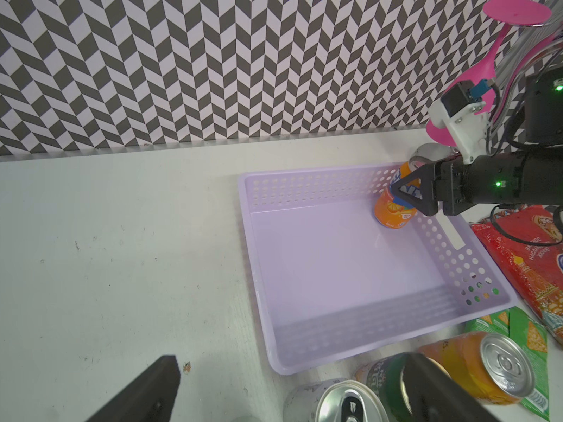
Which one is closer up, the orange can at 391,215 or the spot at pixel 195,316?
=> The spot at pixel 195,316.
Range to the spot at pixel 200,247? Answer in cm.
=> 37.0 centimetres.
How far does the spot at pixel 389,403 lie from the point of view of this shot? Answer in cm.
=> 21.1 centimetres.
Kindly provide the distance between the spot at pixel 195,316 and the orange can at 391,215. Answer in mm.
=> 358 millimetres.
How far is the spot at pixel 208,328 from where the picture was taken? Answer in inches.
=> 12.0 inches.
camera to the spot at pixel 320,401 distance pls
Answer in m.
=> 0.165 metres.
